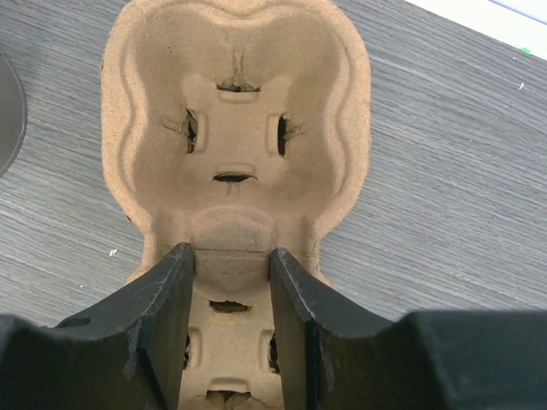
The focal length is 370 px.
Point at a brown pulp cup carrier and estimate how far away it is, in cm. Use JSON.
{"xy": [236, 77], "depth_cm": 18.1}
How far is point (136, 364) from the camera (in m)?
0.062
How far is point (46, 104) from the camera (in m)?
0.221
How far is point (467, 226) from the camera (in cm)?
22.9
